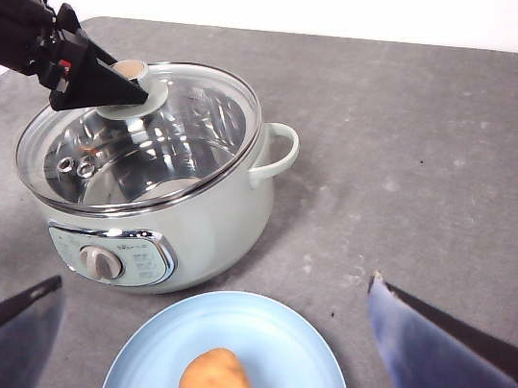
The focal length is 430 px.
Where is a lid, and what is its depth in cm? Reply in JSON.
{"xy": [119, 157], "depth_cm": 52.5}
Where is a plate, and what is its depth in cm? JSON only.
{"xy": [294, 375], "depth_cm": 36.8}
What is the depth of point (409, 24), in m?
0.688
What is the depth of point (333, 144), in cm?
57.2
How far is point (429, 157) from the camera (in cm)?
52.6
